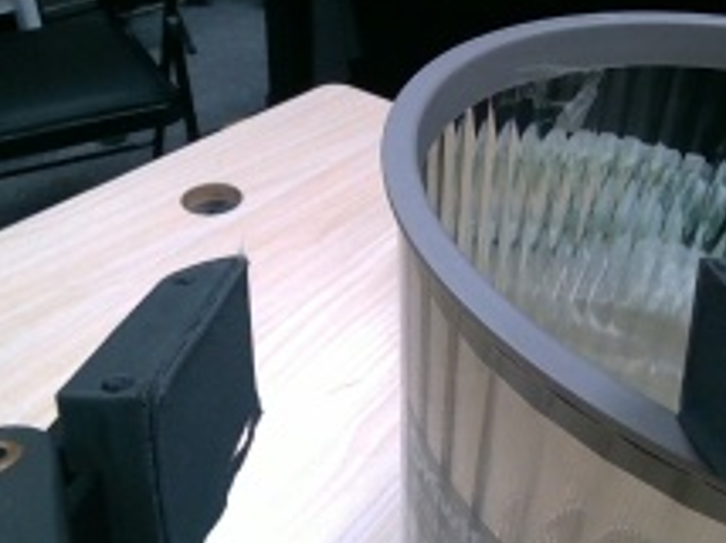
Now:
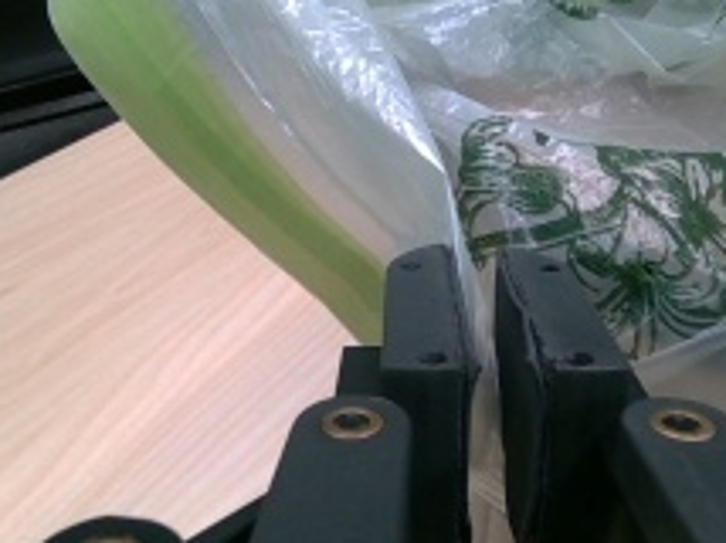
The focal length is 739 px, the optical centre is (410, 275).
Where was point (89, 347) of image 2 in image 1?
hidden
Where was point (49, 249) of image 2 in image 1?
[33, 309]
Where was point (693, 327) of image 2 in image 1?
hidden
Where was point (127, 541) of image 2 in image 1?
on the gripper
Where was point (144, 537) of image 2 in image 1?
on the gripper
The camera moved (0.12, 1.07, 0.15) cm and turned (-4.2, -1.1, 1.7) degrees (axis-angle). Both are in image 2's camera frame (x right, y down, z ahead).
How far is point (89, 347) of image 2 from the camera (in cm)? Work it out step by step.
In image 1: hidden, so can't triangulate
Estimated depth ≈ 42.9 cm
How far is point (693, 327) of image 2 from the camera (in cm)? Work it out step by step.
In image 1: hidden, so can't triangulate
Estimated depth ≈ 13.9 cm
